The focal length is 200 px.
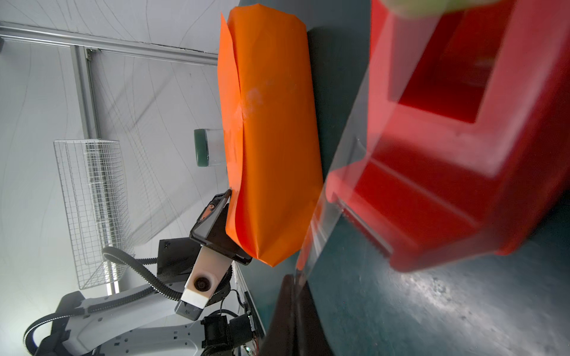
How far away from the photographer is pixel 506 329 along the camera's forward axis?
92 millimetres

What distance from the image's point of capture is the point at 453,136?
0.055 meters

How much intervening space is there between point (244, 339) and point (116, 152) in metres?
0.665

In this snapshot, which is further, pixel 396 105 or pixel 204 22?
pixel 204 22

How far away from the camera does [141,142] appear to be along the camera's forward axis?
68.5 cm

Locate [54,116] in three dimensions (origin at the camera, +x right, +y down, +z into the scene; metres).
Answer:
(-0.675, -0.157, 0.577)

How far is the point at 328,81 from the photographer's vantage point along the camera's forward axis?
0.639ft

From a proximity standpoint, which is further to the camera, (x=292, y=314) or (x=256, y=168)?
(x=256, y=168)

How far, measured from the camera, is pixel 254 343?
51.9 cm

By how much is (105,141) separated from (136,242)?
0.338m

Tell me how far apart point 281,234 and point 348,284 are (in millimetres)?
77

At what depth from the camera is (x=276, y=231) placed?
0.179m

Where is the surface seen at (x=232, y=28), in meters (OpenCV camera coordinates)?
(-0.050, -0.121, 0.178)

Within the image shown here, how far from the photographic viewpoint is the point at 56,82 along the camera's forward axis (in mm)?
571

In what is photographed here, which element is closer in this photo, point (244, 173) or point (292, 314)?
point (292, 314)

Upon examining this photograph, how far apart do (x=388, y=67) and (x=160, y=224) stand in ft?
2.868

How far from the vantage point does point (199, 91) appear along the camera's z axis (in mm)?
745
